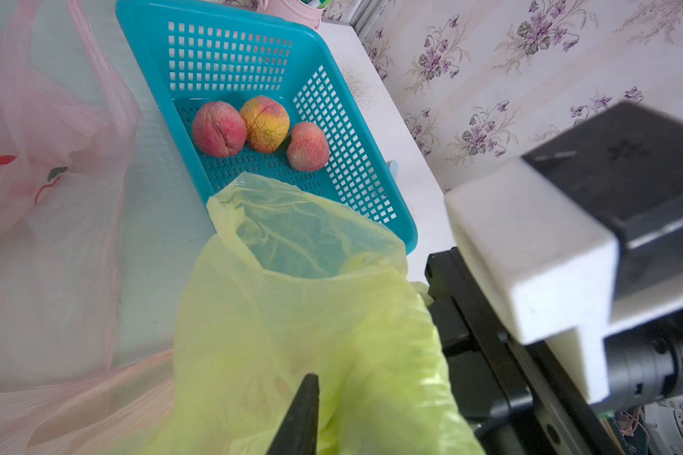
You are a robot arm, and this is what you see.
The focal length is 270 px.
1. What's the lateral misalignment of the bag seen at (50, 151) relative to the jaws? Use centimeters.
Left by 29.1 cm
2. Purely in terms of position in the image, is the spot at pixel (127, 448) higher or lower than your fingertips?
Lower
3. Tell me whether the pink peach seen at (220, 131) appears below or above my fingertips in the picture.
Above
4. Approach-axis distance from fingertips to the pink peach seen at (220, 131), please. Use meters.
0.278 m
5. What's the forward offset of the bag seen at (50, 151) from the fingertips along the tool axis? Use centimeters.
20.7 cm
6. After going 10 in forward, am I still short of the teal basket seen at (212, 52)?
Yep
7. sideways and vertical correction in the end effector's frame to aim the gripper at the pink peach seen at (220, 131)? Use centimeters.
Left by 15.2 cm, up by 4.7 cm
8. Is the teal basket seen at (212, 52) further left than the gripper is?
Yep
